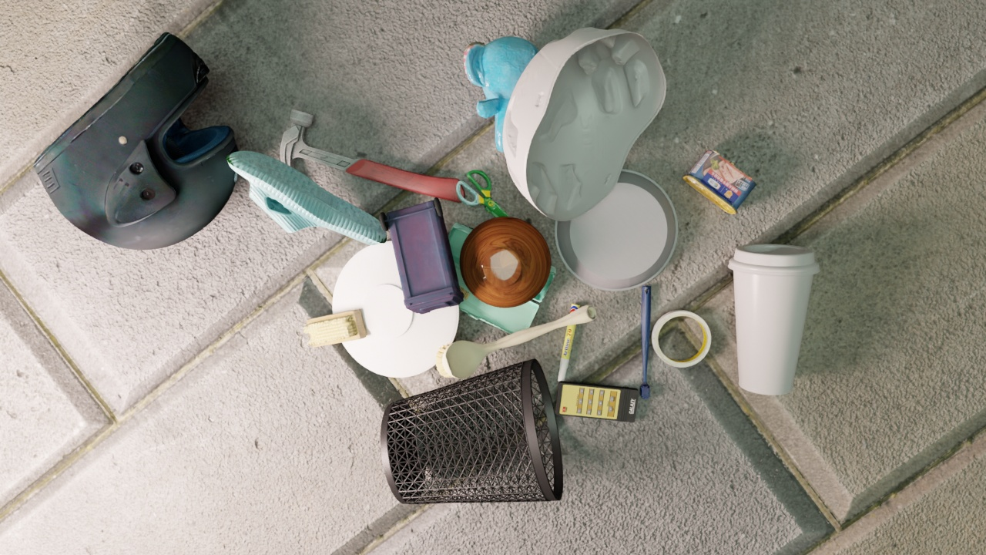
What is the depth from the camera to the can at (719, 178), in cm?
112.6
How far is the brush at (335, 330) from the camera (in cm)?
118.0
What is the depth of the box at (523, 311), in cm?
116.8
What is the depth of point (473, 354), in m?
1.103
